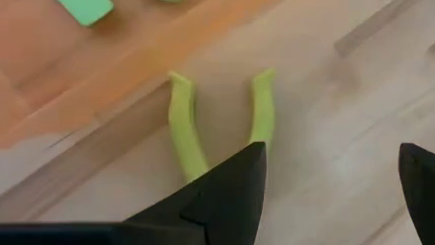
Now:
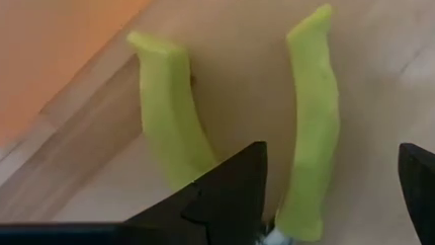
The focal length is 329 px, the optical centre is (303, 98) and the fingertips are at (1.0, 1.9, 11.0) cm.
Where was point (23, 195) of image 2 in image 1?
[63, 168]
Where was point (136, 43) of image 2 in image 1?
[173, 75]
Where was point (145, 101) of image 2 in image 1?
[173, 108]
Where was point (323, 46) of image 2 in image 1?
[269, 88]
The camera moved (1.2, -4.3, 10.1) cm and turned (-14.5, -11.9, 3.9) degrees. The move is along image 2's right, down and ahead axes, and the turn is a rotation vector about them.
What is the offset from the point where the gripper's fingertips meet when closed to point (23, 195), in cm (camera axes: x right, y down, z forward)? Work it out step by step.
Same point in image 1: (63, 168)
Lens distortion: small
With the camera's turn undone = (63, 168) rotated by (14.5, 11.9, -3.9) degrees = (161, 92)
Shift in x = 161 − 23 = 138 px
Pixels from centre = 161 − 303 = -142 px
Depth = (focal length × move right − pixels from centre × move ahead) ÷ shift = (329 × 1.2 − (-142) × 10.1) ÷ 138 = (394.8 − (-1434.2)) ÷ 138 = 1829 ÷ 138 = 13.3 cm
Right of the camera ≈ -11.5 cm
Down from the camera ≈ 4.0 cm
Offset = (right, down, depth) − fingertips = (-11.5, 4.0, 13.3) − (1.0, 1.9, 11.0) = (-12.5, 2.1, 2.3) cm
Between the fingers? no
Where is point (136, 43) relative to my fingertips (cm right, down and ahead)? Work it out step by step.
Same point in image 1: (173, 75)
Lens distortion: small
With the camera's turn undone = (173, 75) rotated by (14.5, 11.9, -3.9) degrees = (239, -2)
Shift in x = 239 − 136 = 103 px
Pixels from centre = 239 − 303 = -64 px
Depth = (focal length × move right − pixels from centre × move ahead) ÷ shift = (329 × 1.2 − (-64) × 10.1) ÷ 103 = (394.8 − (-646.4)) ÷ 103 = 1041.2 ÷ 103 = 10.1 cm
Right of the camera = (x − centre x) × depth ÷ focal length = (136 − 303) × 10.1 ÷ 329 = -5.1 cm
Down from the camera = (y − centre y) × depth ÷ focal length = (43 − 98) × 10.1 ÷ 329 = -1.7 cm
Offset = (right, down, depth) − fingertips = (-5.1, -1.7, 10.1) − (1.0, 1.9, 11.0) = (-6.1, -3.6, -0.9) cm
Between the fingers? no
